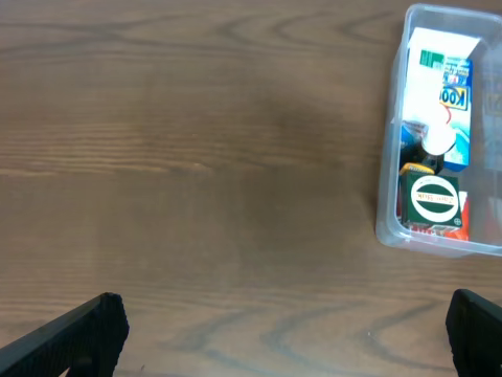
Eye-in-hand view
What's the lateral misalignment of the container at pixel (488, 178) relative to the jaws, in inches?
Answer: right by 10.7 inches
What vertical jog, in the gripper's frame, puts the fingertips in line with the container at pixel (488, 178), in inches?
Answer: down by 4.2 inches
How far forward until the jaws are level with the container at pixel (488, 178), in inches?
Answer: approximately 12.9 inches
